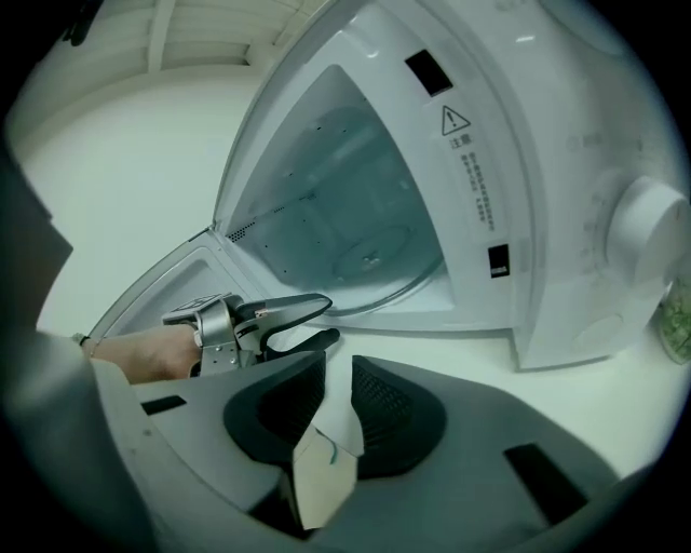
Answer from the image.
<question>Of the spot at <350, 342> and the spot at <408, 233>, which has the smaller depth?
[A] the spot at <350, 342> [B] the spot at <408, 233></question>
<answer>A</answer>
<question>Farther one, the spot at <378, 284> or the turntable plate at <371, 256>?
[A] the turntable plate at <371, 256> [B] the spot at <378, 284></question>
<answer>A</answer>
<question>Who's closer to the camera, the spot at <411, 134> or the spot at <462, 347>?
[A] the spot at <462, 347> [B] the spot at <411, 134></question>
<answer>B</answer>
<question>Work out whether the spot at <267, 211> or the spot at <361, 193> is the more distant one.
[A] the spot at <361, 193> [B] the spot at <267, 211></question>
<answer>A</answer>
